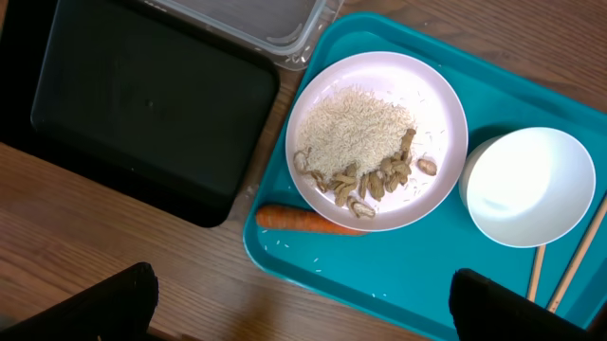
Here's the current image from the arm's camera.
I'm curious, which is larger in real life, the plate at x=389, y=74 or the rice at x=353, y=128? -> the plate
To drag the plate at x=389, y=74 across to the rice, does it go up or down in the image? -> down
